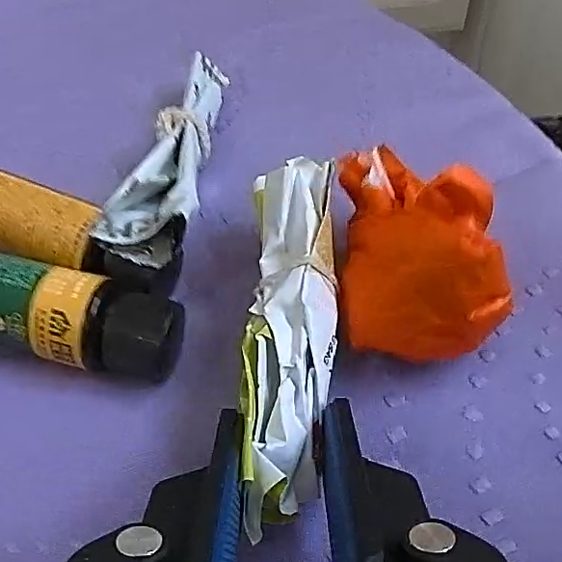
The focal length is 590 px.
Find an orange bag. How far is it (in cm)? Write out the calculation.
Location: (421, 282)
Edge pixels: (424, 184), (427, 361)
Apparent span = √((427 − 424)² + (361 − 184)²) = 177 px
Real span ≈ 4.1 cm
Distance from the camera = focal length × real span / apparent span = 590 × 4.1 / 177 = 13.7 cm
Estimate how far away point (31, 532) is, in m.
0.11
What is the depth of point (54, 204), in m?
0.15
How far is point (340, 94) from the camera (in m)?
0.22
